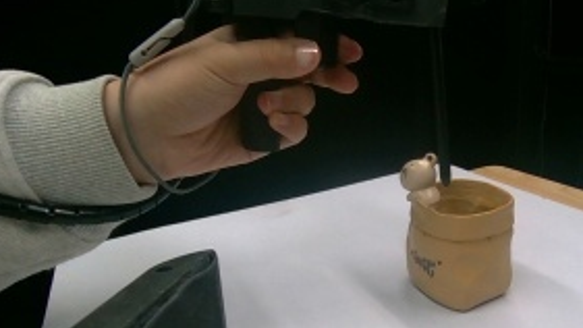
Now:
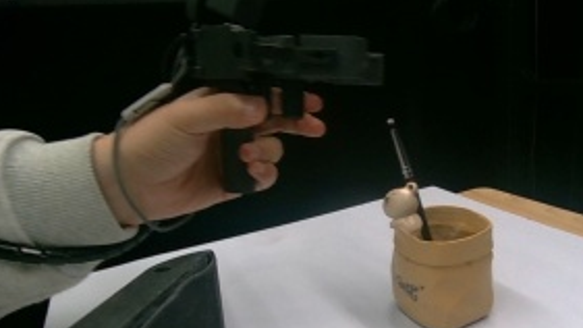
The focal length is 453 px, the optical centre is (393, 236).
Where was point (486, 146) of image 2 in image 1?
[495, 125]
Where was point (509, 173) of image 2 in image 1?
[517, 153]
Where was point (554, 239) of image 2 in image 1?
[571, 218]
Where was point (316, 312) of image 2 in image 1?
[328, 286]
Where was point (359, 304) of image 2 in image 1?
[372, 279]
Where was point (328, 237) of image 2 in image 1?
[339, 211]
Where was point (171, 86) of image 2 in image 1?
moved
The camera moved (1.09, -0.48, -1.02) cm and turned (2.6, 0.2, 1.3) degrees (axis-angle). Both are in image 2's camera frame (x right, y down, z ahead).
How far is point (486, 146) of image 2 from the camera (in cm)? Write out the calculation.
Match in image 1: (495, 125)
Lens distortion: small
Without the rotation = (495, 125) rotated by (-2.6, -0.2, -1.3) degrees = (490, 144)
Shift in x = 490 - 486 = 4 px, too small to triangulate
Depth ~ 155.6 cm
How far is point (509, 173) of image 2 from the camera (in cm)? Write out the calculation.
Match in image 1: (517, 153)
Lens distortion: small
Without the rotation = (517, 153) rotated by (-2.6, -0.2, -1.3) degrees = (513, 171)
Shift in x = 513 - 509 = 4 px, too small to triangulate
Depth ~ 151.2 cm
